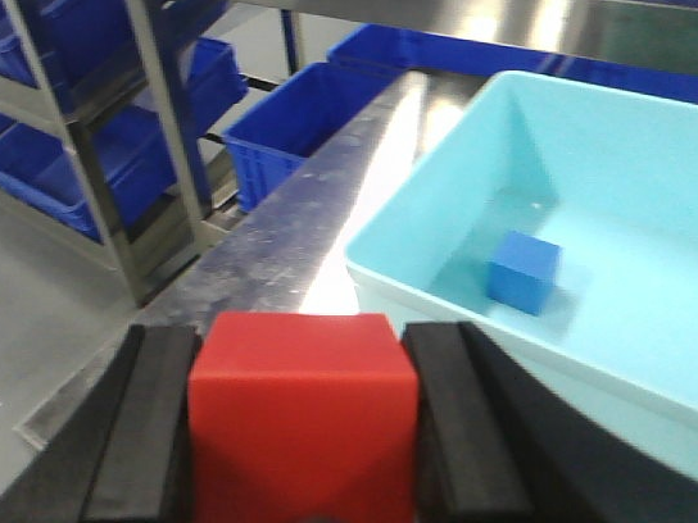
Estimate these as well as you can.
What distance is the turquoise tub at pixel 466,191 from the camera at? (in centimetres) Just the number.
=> 46.1
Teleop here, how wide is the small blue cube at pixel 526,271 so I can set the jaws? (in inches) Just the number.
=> 1.6
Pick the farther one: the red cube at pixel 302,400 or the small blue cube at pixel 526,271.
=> small blue cube
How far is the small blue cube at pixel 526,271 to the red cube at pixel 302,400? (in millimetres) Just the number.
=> 335
